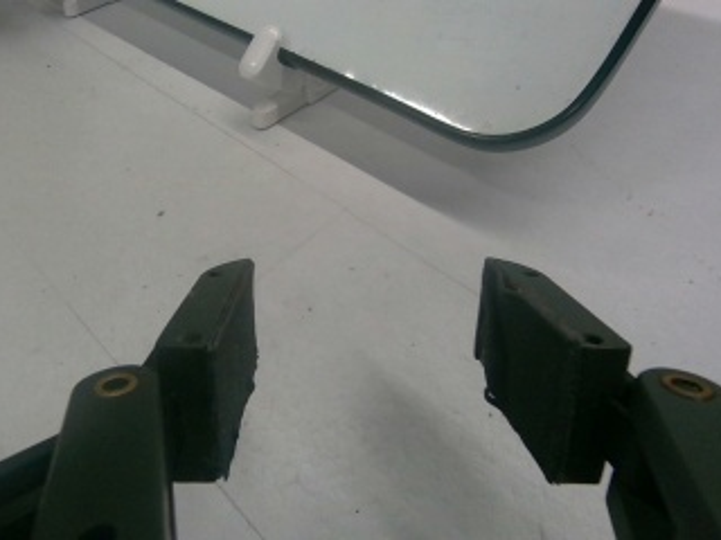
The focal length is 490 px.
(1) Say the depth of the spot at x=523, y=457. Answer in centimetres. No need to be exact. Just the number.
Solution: 13
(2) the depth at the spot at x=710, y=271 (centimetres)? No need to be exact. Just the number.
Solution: 17
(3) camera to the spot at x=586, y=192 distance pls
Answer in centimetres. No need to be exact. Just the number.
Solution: 19
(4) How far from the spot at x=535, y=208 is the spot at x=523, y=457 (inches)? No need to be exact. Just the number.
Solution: 4
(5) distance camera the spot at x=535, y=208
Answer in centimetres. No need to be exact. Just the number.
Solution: 18
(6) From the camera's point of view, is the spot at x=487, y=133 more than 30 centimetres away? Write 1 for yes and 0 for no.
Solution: 0
